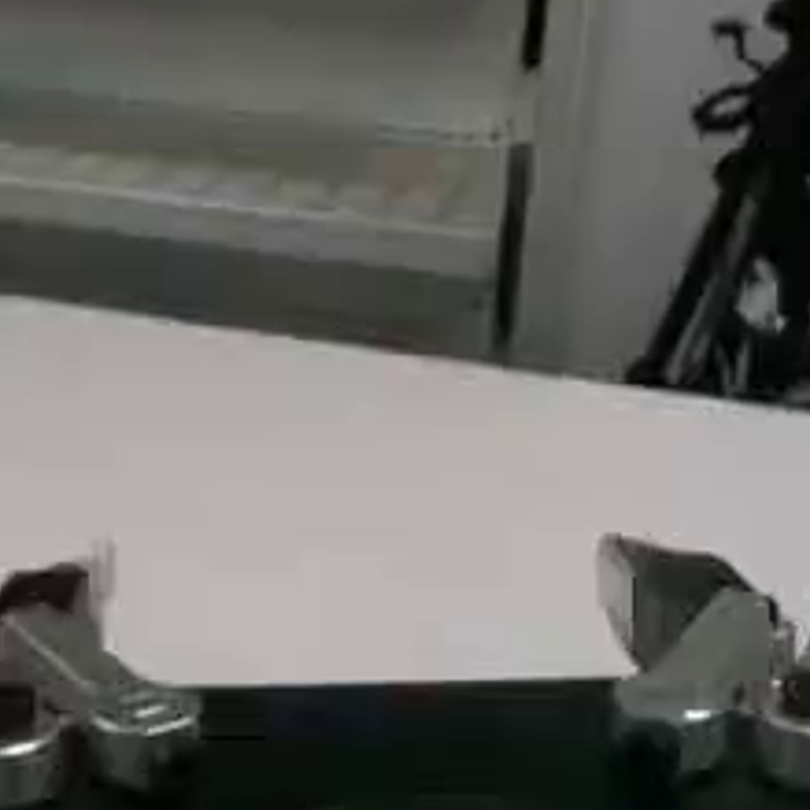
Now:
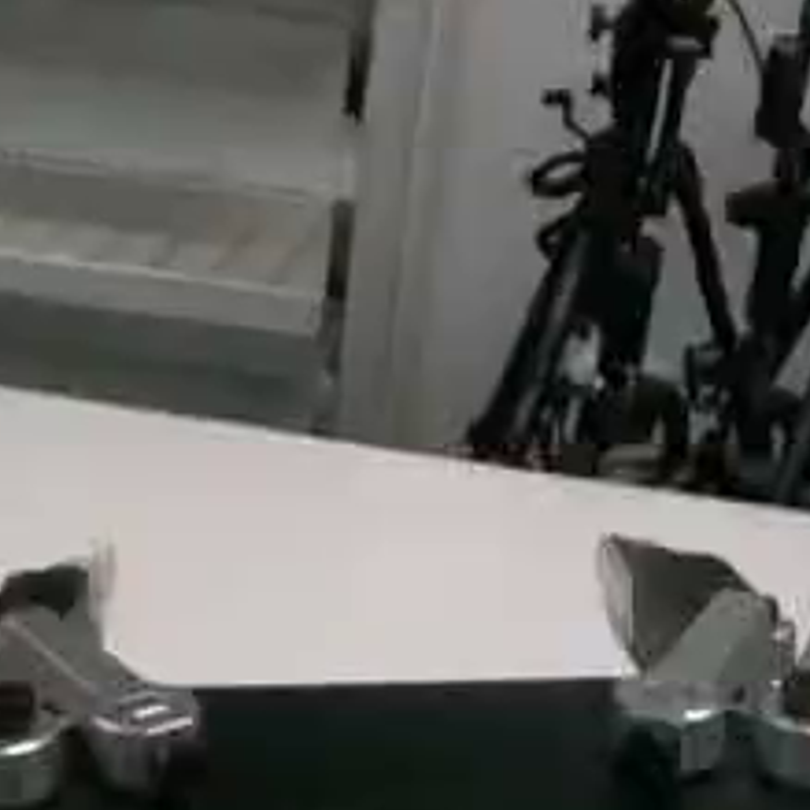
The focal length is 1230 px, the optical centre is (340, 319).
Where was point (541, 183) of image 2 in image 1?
[707, 118]
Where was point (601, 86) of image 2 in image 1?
[777, 14]
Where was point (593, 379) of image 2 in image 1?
[771, 318]
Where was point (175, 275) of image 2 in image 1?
[339, 219]
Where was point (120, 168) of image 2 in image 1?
[271, 114]
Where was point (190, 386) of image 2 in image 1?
[344, 332]
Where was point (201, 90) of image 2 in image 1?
[352, 33]
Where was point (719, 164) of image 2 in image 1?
out of view
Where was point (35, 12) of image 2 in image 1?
out of view
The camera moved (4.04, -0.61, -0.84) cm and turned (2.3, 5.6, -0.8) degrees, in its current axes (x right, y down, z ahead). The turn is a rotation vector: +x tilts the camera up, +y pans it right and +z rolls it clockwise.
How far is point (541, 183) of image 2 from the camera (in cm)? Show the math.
Same point in image 1: (707, 118)
Lens distortion: small
Corrected for the turn = (707, 118) rotated by (-2.3, -5.6, 0.8) degrees = (580, 177)
Disparity in x = 580 - 541 = 39 px
Pixels from centre = 580 - 340 = 240 px
Depth = (focal length · move right - pixels from centre · move ahead) / disparity = (1230 · 4.04 - 240 · (-0.84)) / 39 = (4969.2 - (-201.6)) / 39 = 5170.8 / 39 = 132.6 cm
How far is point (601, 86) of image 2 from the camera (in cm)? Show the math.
Same point in image 1: (777, 14)
Lens distortion: small
Corrected for the turn = (777, 14) rotated by (-2.3, -5.6, 0.8) degrees = (646, 79)
Disparity in x = 646 - 601 = 45 px
Pixels from centre = 646 - 340 = 306 px
Depth = (focal length · move right - pixels from centre · move ahead) / disparity = (1230 · 4.04 - 306 · (-0.84)) / 45 = (4969.2 - (-257.04)) / 45 = 5226.24 / 45 = 116.1 cm
